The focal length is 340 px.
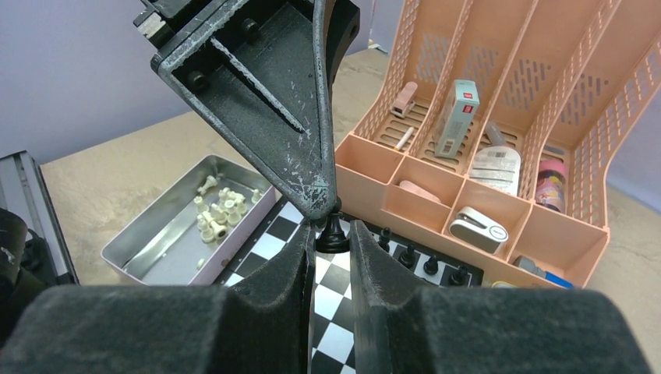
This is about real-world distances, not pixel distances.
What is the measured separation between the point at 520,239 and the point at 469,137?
216 millimetres

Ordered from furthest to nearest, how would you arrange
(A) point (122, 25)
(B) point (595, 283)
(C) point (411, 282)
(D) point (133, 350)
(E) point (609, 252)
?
(A) point (122, 25)
(E) point (609, 252)
(B) point (595, 283)
(C) point (411, 282)
(D) point (133, 350)

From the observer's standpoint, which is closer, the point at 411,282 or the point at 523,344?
the point at 523,344

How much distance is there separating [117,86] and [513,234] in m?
0.62

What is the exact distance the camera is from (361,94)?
0.68 meters

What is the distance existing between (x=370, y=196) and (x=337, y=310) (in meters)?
0.14

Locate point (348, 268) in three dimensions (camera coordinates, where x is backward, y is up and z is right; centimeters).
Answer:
(-40.5, -9.0, 1.3)

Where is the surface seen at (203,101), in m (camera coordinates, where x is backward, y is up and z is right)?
(-0.135, 0.036, -0.053)

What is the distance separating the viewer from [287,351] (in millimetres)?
61

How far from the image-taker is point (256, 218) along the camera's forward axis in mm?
434

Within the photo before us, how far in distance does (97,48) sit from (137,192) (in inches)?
8.71

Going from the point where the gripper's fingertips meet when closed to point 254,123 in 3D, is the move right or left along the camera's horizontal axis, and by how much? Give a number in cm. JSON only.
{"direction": "left", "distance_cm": 3.2}

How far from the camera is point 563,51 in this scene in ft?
1.60

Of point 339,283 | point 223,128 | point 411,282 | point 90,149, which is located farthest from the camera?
point 90,149

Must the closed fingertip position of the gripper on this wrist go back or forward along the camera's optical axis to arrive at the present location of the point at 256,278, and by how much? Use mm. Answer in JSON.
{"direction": "back", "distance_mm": 66}

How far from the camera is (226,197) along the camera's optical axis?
46.4 centimetres

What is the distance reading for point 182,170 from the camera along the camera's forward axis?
1.710ft

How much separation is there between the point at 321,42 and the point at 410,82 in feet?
1.73

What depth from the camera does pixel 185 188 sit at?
45.8cm

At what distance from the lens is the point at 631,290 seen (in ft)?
1.38

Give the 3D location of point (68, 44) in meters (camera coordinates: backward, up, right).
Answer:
(-0.470, 0.208, -0.377)

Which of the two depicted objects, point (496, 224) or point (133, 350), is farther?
point (496, 224)

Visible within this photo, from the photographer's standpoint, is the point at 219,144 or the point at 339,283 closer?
the point at 339,283

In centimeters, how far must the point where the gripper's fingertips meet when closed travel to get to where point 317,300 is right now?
25.1

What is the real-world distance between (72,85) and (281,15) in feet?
1.73

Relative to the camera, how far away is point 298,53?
0.460 feet

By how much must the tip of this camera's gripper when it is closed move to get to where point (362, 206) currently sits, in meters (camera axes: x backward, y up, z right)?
(-0.296, -0.003, 0.036)
